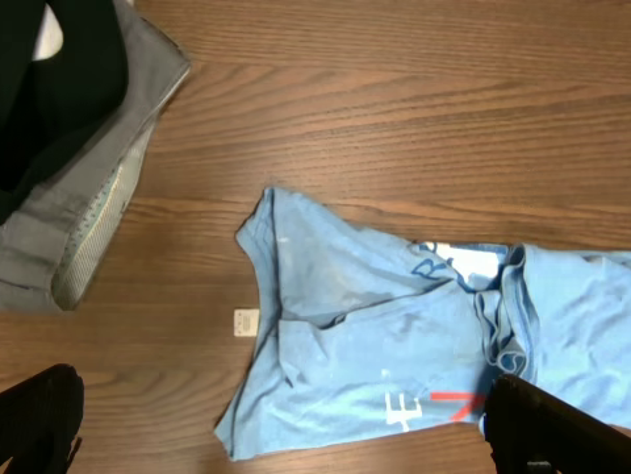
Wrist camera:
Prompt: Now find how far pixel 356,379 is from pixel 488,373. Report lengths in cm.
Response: 13.2 cm.

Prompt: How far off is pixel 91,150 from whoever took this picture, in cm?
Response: 30.4 cm.

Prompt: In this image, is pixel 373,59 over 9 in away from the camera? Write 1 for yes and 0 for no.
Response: 1

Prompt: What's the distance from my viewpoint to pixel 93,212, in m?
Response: 0.337 m.

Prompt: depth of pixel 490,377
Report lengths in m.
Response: 0.430 m.

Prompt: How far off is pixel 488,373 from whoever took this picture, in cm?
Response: 42.8 cm.

